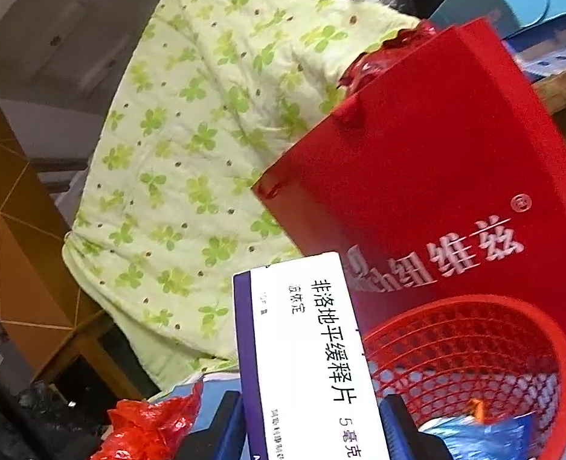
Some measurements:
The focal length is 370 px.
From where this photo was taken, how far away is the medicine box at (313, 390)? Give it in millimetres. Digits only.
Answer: 108
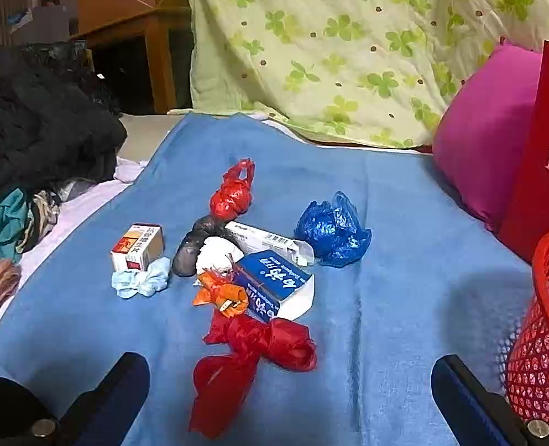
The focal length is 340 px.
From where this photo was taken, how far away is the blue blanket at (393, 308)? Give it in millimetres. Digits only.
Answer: 366
